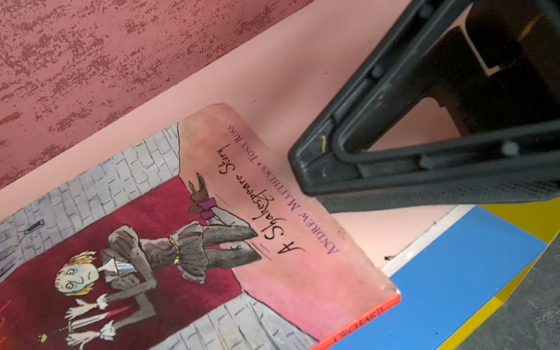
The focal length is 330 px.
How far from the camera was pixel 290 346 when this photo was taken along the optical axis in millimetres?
113

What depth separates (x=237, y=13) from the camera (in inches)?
20.04

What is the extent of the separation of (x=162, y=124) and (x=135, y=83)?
0.841ft

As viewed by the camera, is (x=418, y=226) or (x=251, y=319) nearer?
(x=251, y=319)

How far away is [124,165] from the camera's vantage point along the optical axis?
0.19 metres

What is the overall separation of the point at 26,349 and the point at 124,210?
0.07m

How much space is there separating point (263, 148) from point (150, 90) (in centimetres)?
33.5

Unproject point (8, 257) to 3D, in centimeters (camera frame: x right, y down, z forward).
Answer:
(-14.8, 4.1, 14.9)

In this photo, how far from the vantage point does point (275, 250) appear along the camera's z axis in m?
0.14

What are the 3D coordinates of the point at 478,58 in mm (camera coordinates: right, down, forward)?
(72, -40, 150)

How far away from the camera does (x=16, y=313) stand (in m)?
0.13

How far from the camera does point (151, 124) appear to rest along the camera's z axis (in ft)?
0.74

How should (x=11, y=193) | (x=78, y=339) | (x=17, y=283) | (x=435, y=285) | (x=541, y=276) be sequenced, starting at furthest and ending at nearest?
(x=541, y=276)
(x=435, y=285)
(x=11, y=193)
(x=17, y=283)
(x=78, y=339)

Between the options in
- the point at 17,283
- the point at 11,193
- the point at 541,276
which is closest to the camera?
the point at 17,283

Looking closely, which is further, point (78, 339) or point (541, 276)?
point (541, 276)

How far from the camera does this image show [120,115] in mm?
437

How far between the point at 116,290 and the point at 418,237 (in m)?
0.13

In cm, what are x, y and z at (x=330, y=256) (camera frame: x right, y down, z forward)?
(1.9, 3.0, 13.5)

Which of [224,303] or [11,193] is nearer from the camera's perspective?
[224,303]

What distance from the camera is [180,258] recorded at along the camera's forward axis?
14.1 centimetres

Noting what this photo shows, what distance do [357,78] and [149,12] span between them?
1.321ft

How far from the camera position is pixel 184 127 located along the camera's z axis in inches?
8.16

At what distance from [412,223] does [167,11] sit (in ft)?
1.35
